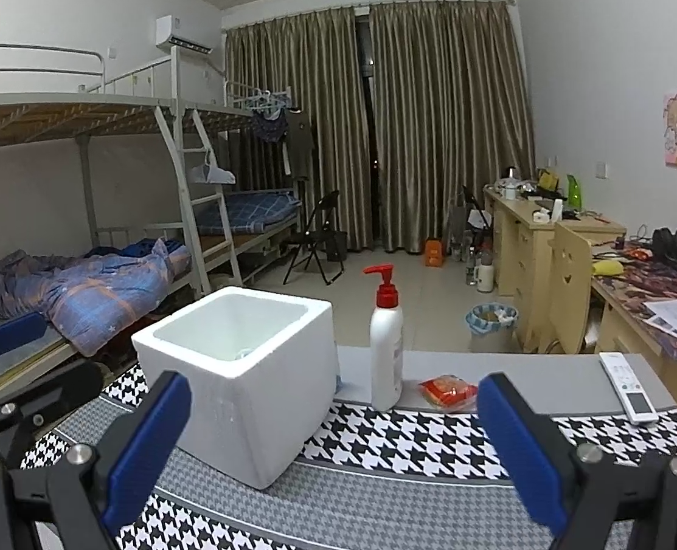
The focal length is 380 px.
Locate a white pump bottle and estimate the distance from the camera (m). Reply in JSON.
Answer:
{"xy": [386, 344], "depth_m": 0.451}

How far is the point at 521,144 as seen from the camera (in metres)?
3.277

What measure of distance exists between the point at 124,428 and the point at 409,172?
3.827 m

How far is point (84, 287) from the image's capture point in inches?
52.42

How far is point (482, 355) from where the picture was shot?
594 millimetres

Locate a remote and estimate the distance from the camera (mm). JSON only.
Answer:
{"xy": [628, 386], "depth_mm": 414}

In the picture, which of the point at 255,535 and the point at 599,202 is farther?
the point at 599,202

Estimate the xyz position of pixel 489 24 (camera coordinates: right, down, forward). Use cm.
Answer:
(156.7, -258.1, 297.3)

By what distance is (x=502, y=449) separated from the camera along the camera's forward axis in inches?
3.54

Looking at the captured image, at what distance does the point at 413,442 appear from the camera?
1.376ft

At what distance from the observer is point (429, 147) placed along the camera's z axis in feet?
11.698

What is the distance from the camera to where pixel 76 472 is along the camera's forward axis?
60mm

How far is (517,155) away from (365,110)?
1.652 metres

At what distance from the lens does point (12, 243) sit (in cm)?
166.3

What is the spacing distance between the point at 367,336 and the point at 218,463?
6.280 feet

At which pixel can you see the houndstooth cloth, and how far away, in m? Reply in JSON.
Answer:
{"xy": [392, 471], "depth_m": 0.376}

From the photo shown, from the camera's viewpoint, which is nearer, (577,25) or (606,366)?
(606,366)

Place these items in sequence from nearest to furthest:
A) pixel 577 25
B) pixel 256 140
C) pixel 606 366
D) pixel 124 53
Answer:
pixel 606 366 < pixel 577 25 < pixel 124 53 < pixel 256 140

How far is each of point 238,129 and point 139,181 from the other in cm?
140.7

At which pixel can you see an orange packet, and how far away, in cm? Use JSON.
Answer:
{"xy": [447, 392], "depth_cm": 47.4}

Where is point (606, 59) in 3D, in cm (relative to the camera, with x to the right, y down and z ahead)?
(150.9, -119.7, 141.5)
